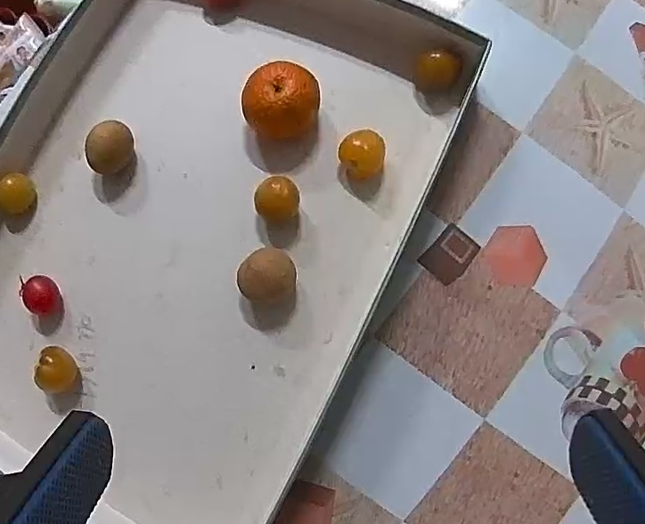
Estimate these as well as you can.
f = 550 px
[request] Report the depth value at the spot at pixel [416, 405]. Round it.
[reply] about 24 cm
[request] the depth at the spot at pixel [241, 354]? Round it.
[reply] about 25 cm
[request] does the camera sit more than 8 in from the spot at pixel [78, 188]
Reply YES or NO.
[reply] YES
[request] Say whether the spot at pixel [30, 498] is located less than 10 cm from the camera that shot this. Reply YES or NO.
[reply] YES
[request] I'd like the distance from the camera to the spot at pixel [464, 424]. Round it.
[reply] about 24 cm
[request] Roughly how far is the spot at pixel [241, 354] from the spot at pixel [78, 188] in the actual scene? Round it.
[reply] about 12 cm
